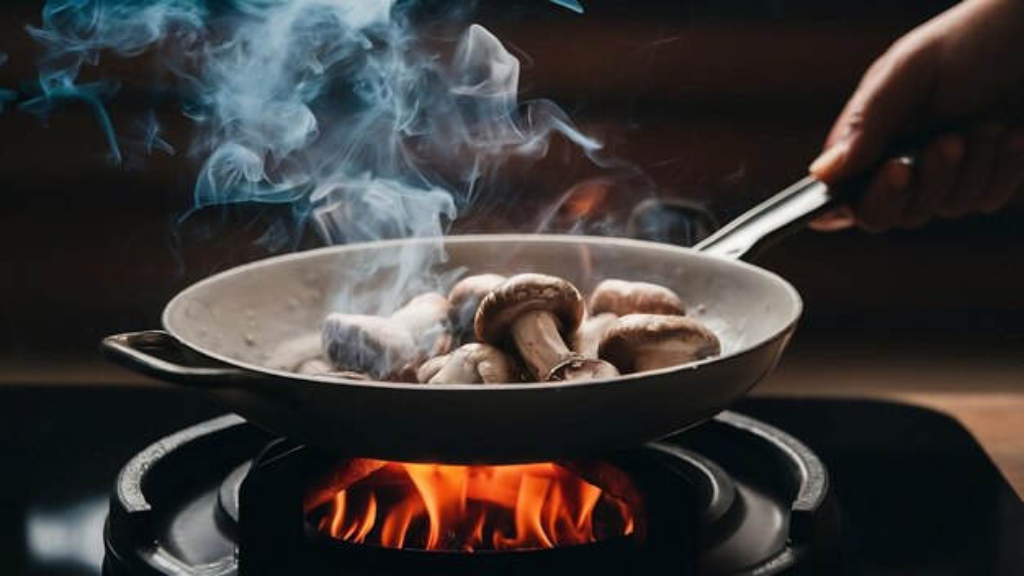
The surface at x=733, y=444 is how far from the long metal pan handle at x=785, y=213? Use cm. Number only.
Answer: 12.0
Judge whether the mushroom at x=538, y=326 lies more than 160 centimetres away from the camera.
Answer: No.
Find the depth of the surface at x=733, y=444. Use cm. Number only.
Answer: 88.3
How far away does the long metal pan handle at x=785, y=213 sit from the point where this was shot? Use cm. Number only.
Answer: 89.5
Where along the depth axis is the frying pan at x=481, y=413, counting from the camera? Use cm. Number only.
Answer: 66.6
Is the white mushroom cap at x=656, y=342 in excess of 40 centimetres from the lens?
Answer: Yes.
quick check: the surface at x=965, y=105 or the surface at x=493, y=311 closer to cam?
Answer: surface at x=493, y=311
